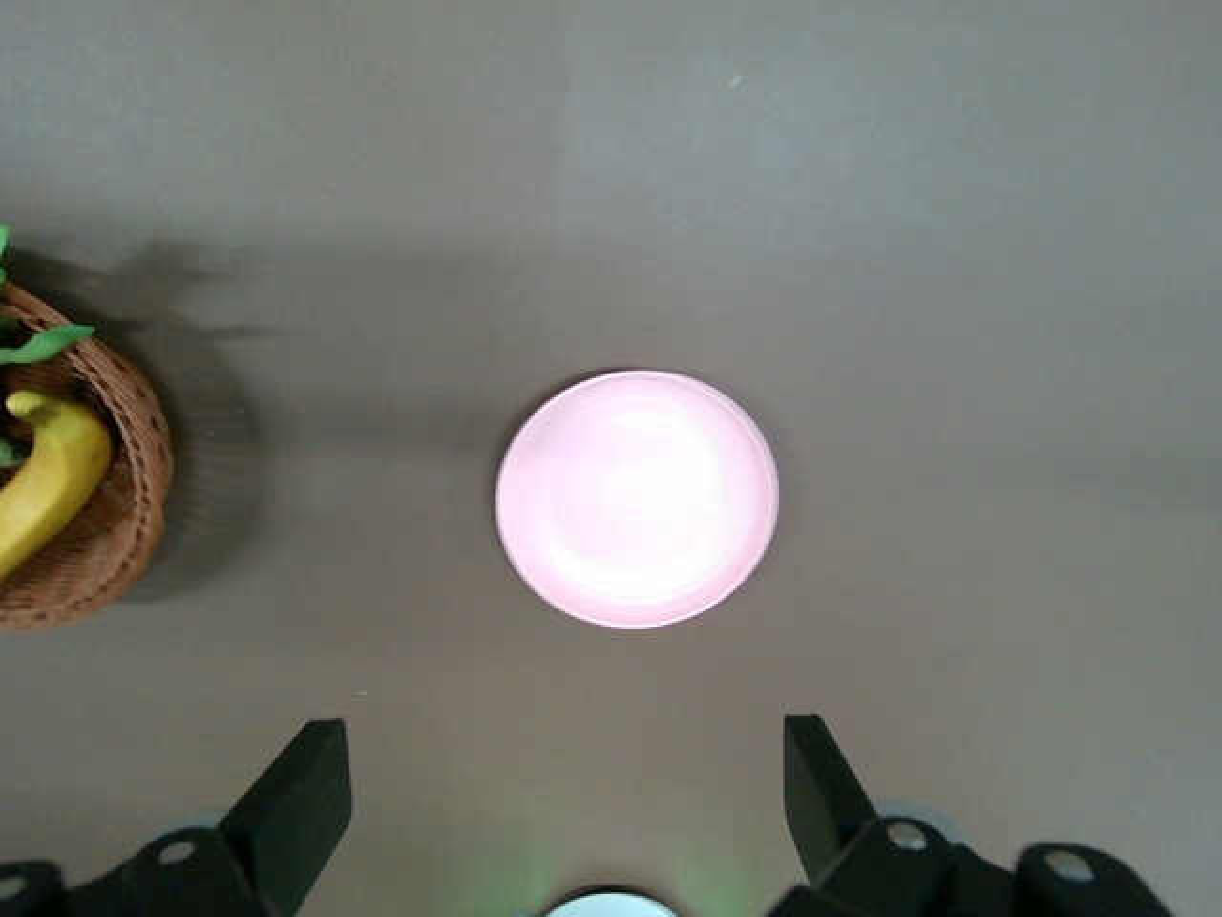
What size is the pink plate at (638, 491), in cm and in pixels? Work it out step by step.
True span ≈ 20.0 cm
Opposite edges: (497, 499), (778, 499)
Span in the image = 778 - 497 = 281 px
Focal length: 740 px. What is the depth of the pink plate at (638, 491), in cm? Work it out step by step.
Depth = focal length * true span / span in the image = 740 * 20.0 / 281 = 52.7 cm
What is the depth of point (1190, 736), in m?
0.637
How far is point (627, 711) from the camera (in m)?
0.611
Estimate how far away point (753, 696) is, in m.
0.610
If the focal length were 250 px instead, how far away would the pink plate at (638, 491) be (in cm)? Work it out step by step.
Depth = focal length * true span / span in the image = 250 * 20.0 / 281 = 17.8 cm
